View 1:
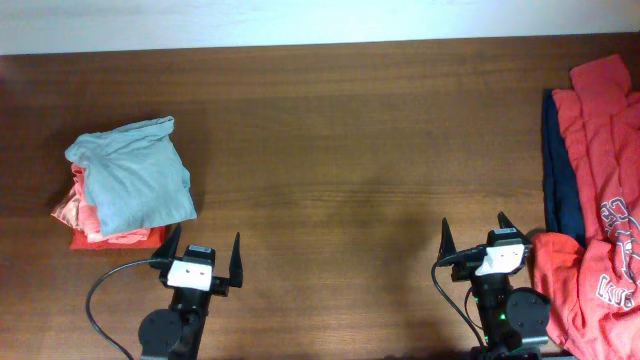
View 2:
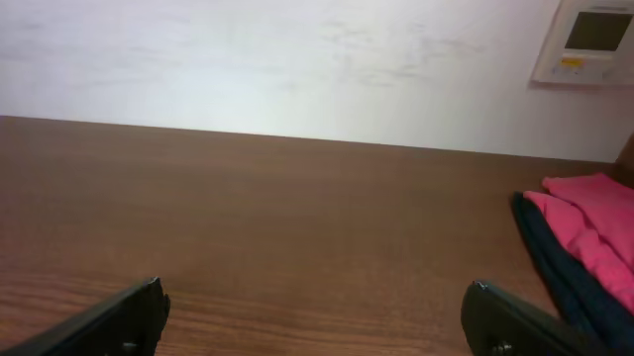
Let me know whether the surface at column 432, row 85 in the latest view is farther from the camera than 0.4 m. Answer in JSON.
{"estimate": true}
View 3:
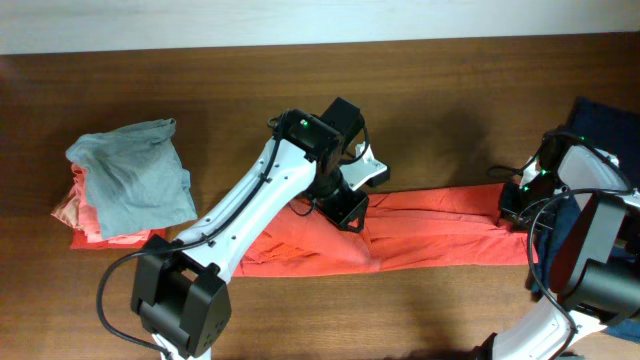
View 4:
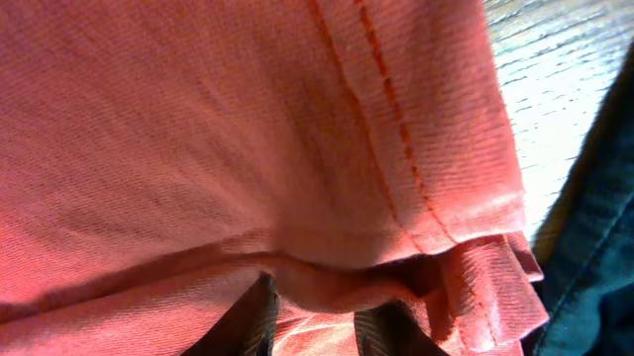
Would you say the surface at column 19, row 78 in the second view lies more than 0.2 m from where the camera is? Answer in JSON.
{"estimate": true}
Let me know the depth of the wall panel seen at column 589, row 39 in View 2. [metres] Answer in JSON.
{"estimate_m": 0.506}
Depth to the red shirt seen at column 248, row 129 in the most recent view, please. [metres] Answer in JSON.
{"estimate_m": 0.074}
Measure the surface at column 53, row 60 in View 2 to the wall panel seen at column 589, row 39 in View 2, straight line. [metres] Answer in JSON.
{"estimate_m": 0.919}
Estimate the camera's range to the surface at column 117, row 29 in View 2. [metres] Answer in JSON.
{"estimate_m": 0.553}
